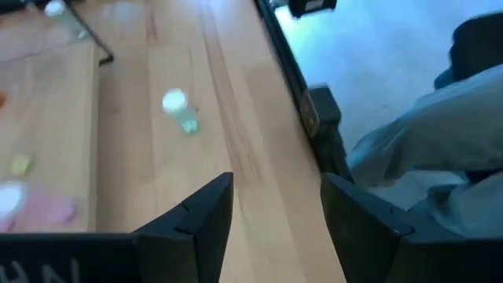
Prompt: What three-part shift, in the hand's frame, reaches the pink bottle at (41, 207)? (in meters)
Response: 0.234 to the left, 0.097 down, 0.128 forward

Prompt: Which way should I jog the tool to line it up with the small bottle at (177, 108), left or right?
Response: left

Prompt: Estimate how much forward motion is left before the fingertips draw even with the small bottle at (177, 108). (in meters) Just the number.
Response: 0.181

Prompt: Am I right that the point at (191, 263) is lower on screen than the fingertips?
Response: yes

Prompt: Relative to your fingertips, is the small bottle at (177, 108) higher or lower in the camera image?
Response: higher

